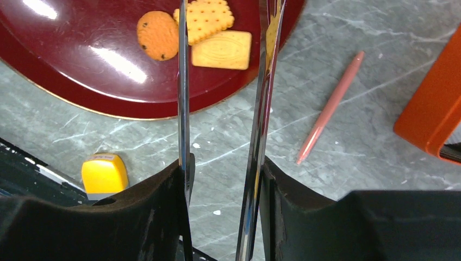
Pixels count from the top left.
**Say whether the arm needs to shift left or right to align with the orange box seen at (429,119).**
The answer is right.

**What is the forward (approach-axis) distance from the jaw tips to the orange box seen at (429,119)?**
8.6 centimeters or so.

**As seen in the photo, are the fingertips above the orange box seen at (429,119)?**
No.

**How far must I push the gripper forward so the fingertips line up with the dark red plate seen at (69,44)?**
Estimated 12.2 centimeters.

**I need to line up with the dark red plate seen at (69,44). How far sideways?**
About 15.2 centimeters to the left.

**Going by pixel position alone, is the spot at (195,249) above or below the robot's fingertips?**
The spot at (195,249) appears below the robot's fingertips in the image.

